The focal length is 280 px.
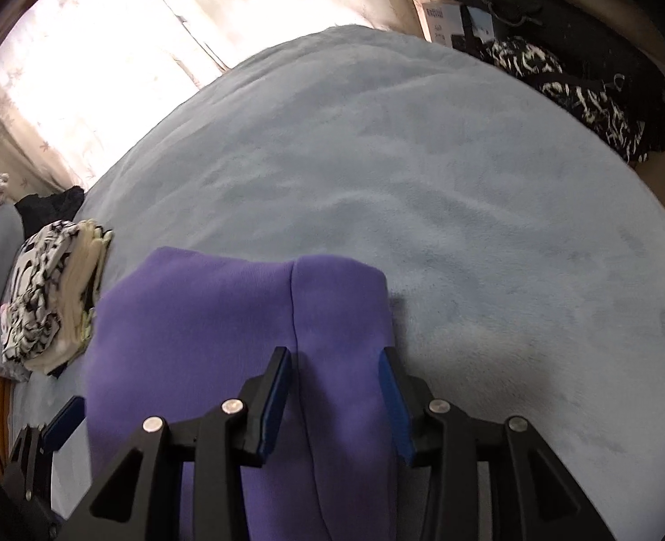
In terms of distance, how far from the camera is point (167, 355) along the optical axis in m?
0.129

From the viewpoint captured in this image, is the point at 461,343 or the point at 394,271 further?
the point at 394,271

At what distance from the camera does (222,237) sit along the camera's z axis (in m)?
0.270

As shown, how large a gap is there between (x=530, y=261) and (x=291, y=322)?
155mm

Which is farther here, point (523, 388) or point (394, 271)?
point (394, 271)

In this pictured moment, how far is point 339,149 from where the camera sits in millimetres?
277

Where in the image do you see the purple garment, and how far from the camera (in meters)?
[209,314], 0.137 meters

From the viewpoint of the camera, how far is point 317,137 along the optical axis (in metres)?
0.306

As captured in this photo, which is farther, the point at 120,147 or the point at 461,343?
the point at 120,147

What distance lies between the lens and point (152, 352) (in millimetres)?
130

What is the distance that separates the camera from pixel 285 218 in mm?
250

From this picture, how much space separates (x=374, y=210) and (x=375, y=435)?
166 millimetres

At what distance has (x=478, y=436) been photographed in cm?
6.3

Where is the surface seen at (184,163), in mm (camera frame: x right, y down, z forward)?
(-274, -201, 431)

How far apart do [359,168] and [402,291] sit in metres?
0.136

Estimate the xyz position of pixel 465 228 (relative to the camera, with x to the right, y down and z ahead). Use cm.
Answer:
(9.4, -3.1, 17.8)

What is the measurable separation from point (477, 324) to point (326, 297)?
91 millimetres

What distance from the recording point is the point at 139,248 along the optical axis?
0.348m
